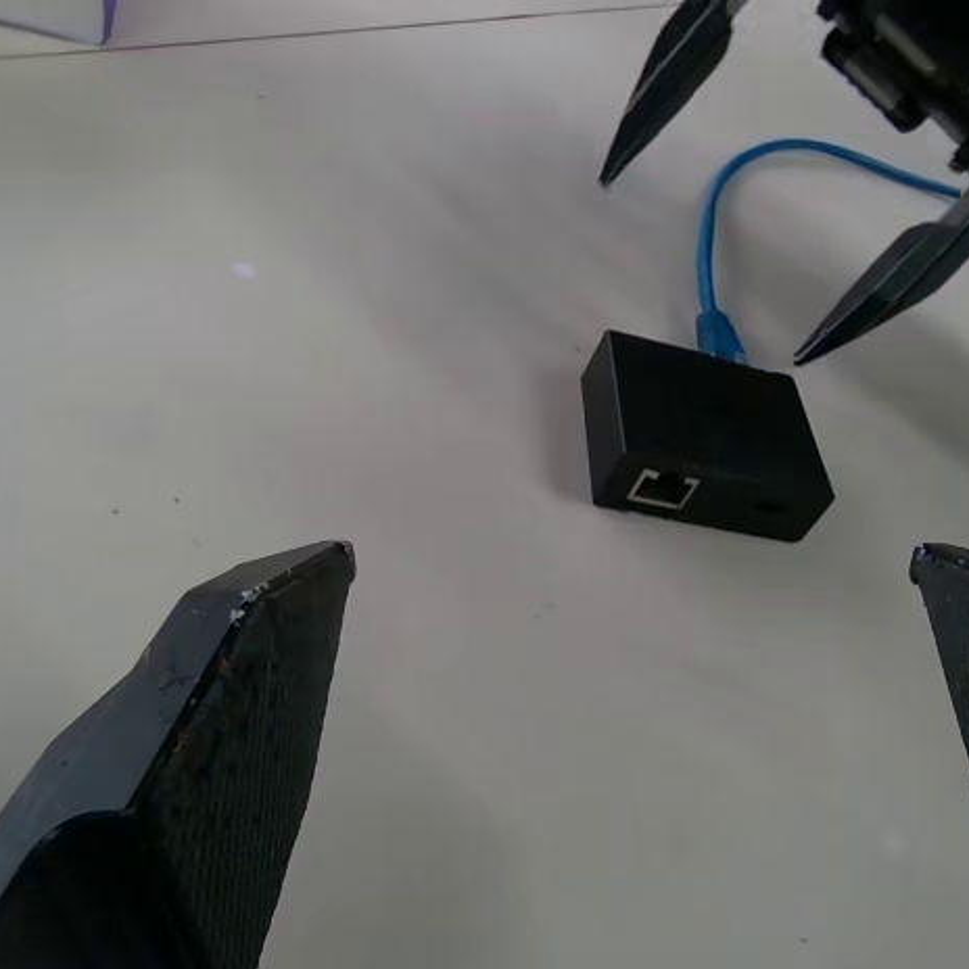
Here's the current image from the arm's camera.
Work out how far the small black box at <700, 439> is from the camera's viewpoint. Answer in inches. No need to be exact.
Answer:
7in
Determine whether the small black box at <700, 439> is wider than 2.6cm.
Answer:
Yes
